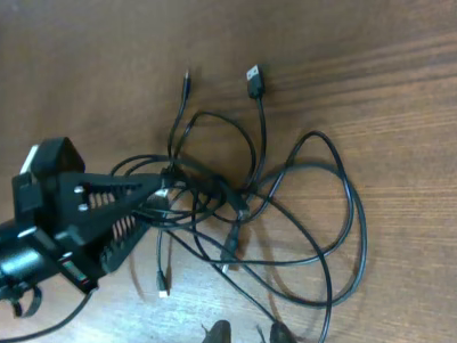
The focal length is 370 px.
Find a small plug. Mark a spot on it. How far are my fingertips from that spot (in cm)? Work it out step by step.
Where the fingertips would meet: at (252, 340), depth ≈ 9.5 cm
Small plug: at (254, 79), depth ≈ 31.4 cm
Forward = object depth - fingertip depth = 31.4 - 9.5 = 21.9 cm
Right of the fingertips ≈ 0.1 cm
Down from the fingertips ≈ -14.1 cm
Straight-line distance = √(forward² + right² + down²) = √(21.9² + 0.1² + (-14.1)²) = 26.0 cm
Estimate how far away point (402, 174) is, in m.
0.251
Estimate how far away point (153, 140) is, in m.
0.403
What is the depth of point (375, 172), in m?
0.262
